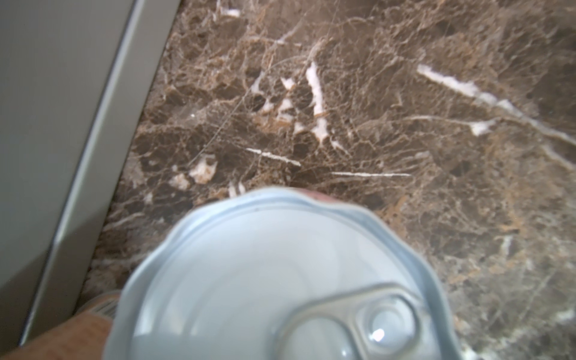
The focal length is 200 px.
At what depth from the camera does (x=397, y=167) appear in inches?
4.09

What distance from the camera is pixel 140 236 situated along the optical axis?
113 mm

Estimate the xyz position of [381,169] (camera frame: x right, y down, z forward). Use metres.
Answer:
(0.049, -0.004, 0.104)

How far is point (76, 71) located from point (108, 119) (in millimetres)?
22

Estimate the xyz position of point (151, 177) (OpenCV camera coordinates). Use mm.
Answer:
(-76, 0, 113)

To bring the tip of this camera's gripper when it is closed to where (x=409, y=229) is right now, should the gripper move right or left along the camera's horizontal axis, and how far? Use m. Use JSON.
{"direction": "right", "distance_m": 0.063}

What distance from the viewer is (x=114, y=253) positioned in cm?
11.3

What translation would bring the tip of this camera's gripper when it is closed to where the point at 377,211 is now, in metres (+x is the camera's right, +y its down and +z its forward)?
(0.047, -0.034, 0.010)

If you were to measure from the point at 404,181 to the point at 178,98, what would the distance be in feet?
0.424

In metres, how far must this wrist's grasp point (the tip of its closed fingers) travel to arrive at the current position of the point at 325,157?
0.065

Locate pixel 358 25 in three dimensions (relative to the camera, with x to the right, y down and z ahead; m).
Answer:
(0.037, -0.076, 0.107)

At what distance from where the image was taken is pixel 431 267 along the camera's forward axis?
10.2 cm

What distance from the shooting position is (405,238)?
0.103 meters

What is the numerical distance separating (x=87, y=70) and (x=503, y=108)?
19.3cm

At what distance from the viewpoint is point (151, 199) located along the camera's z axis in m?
0.113

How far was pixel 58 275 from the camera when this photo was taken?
9.9cm

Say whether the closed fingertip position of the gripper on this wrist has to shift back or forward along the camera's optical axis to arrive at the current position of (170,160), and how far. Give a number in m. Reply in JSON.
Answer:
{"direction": "forward", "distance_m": 0.018}

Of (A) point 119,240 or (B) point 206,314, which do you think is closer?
(B) point 206,314

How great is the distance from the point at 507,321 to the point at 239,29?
0.645 ft

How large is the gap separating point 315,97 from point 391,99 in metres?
0.039

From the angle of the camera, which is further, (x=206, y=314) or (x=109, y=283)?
(x=109, y=283)

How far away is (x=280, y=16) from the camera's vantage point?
0.110 metres

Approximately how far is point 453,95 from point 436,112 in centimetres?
1.1

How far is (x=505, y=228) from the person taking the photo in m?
0.100
